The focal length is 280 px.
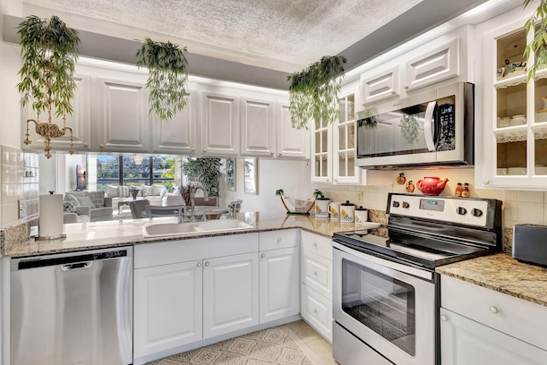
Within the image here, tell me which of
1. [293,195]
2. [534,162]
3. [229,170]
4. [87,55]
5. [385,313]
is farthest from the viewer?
[229,170]

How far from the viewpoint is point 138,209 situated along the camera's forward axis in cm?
351

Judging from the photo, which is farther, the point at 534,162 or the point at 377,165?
the point at 377,165

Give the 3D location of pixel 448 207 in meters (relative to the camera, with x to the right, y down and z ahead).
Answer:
(1.17, 0.16, 1.88)

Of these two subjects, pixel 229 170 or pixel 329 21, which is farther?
pixel 229 170

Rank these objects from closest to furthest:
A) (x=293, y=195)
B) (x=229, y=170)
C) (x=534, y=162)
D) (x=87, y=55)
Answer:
(x=534, y=162)
(x=87, y=55)
(x=293, y=195)
(x=229, y=170)

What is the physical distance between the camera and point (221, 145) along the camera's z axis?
2.69 m

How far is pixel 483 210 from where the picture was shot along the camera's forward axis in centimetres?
168

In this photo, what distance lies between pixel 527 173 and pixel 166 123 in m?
2.47

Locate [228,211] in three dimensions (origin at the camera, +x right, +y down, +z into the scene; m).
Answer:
(-0.49, 0.32, 3.10)

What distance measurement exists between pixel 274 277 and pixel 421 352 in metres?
1.26

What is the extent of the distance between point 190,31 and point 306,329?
9.08ft

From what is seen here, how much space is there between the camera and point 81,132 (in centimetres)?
214

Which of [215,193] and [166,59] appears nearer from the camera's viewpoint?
[166,59]

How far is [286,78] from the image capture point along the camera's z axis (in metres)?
2.71

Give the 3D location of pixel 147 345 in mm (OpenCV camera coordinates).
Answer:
(-888, 1151, 2013)

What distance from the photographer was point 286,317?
2534 millimetres

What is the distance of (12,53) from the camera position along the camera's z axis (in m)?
1.88

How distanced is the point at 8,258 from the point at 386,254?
2186 mm

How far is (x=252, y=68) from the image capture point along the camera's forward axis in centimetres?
256

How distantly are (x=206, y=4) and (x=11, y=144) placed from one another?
5.19 ft

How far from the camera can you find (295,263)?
255 centimetres

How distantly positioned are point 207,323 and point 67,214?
2.87 meters
